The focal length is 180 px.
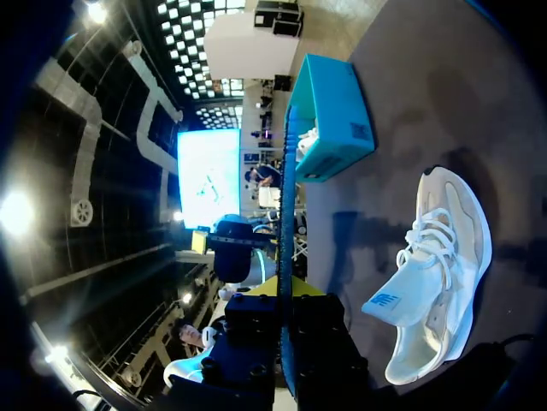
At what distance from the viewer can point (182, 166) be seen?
1517 millimetres

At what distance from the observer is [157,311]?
13.761ft

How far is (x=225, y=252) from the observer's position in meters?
0.288

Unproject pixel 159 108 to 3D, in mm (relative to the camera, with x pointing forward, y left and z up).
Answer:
(4344, 4376, 3542)

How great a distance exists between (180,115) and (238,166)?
6457 mm

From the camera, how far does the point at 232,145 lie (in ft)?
5.033

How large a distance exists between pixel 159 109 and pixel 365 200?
6.977m

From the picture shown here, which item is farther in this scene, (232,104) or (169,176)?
(232,104)

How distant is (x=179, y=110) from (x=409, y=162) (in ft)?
25.932

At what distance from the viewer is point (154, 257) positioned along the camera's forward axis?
15.009ft

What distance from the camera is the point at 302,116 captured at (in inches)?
27.33

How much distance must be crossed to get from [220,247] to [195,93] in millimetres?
7504

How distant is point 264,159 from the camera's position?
5.537 metres

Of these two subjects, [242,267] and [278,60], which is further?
[278,60]

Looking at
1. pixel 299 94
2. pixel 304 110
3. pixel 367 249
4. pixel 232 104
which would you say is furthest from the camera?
pixel 232 104

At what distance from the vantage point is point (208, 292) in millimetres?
6767

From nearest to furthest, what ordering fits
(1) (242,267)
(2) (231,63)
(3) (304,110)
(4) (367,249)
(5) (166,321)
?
(1) (242,267) < (4) (367,249) < (3) (304,110) < (2) (231,63) < (5) (166,321)

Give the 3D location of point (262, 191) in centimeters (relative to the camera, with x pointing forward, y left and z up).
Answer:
(298.3, 37.9, 32.0)

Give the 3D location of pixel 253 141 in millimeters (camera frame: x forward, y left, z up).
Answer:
(6274, 1192, 2552)

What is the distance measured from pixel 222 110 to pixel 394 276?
24.705 ft

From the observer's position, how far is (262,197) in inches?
117.14

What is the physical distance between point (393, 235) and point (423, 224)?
0.168 metres

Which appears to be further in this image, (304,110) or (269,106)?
(269,106)
